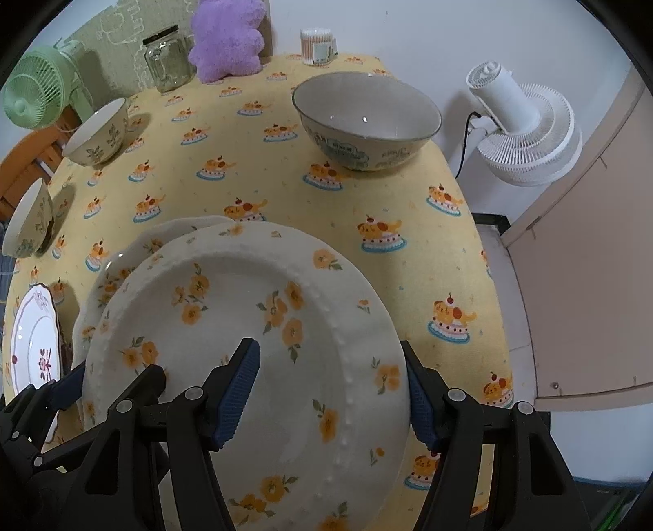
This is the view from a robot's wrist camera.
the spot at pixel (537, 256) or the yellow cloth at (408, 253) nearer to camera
yellow cloth at (408, 253)

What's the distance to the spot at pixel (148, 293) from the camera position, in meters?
0.137

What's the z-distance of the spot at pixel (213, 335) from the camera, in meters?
0.146

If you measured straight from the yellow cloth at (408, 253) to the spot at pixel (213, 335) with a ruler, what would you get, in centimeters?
15.4

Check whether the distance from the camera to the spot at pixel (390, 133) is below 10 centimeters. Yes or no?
no

